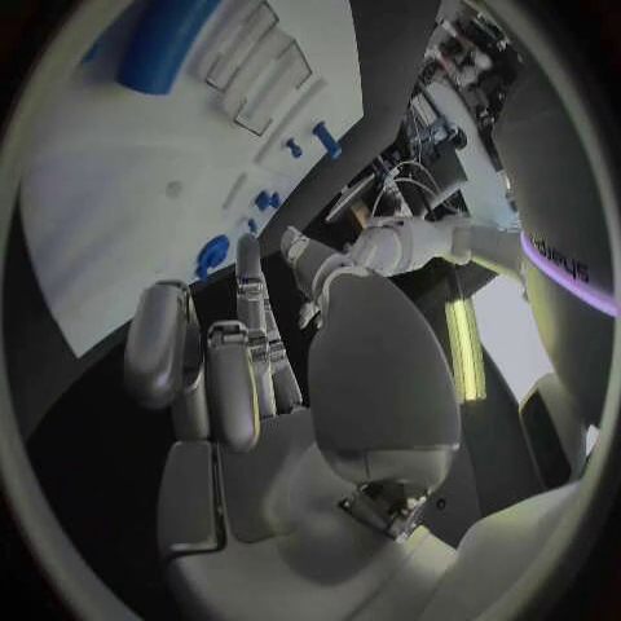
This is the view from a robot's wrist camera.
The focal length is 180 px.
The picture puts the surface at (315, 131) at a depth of 19.1 cm.
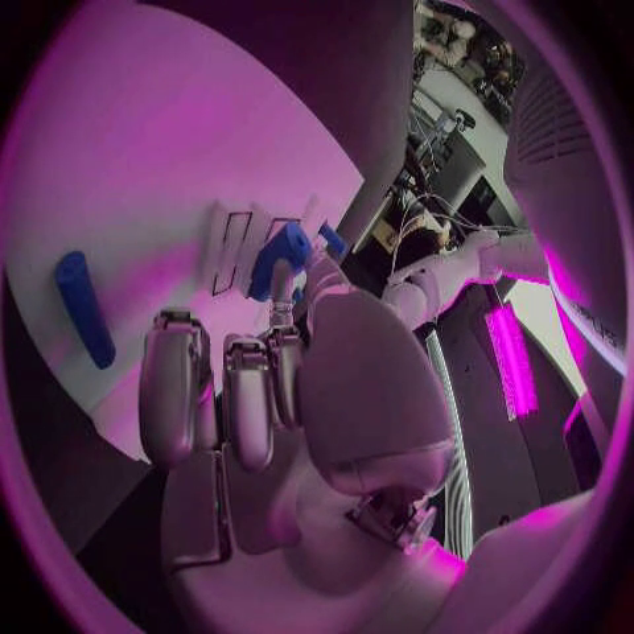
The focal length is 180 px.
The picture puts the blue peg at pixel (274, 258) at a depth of 12.7 cm.
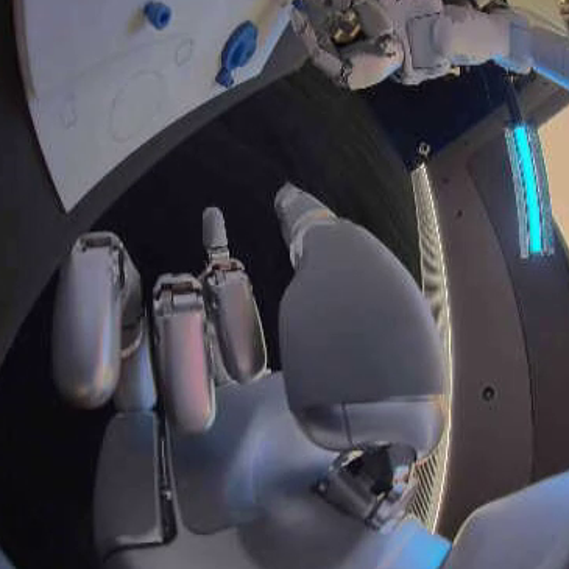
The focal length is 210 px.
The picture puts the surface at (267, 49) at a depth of 28.1 cm.
